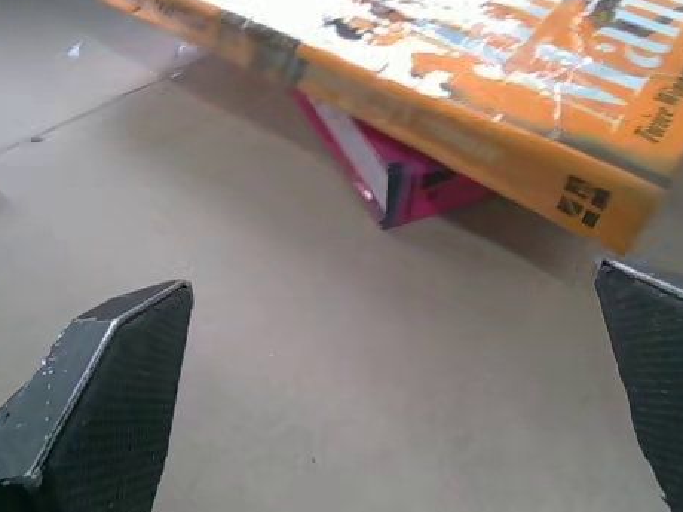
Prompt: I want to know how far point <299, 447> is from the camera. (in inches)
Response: 6.0 in.

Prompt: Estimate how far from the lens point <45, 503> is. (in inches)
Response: It's roughly 2.3 in from the lens.

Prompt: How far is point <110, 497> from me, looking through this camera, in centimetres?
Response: That's 6.9 cm.

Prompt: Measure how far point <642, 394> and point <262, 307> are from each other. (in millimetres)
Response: Around 116 mm.

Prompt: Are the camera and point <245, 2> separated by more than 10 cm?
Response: yes

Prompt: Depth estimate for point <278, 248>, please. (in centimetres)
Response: Point <278, 248> sits about 19.6 cm away.

